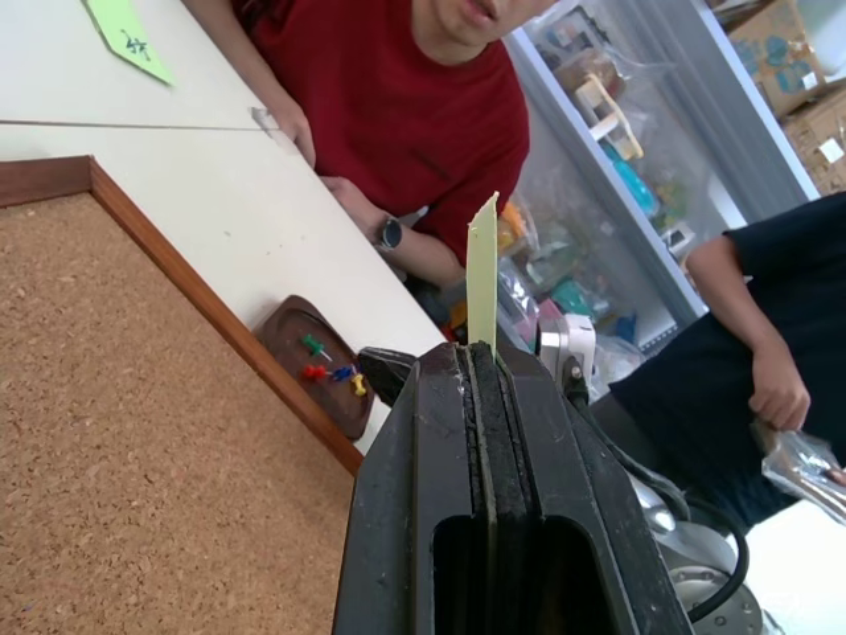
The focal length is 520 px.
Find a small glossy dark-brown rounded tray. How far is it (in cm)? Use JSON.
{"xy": [317, 385], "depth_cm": 31.4}
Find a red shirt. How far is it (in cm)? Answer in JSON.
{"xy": [424, 106], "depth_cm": 74.2}
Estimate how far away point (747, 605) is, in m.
0.259
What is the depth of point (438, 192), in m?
0.840
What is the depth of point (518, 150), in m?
0.849
